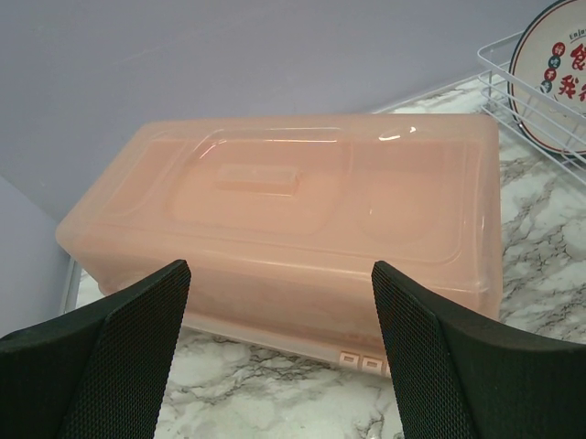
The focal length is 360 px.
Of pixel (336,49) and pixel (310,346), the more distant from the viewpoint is pixel (336,49).
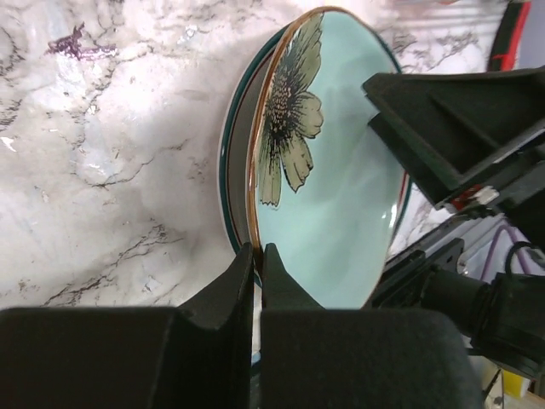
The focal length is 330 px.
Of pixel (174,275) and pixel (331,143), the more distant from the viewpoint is pixel (331,143).
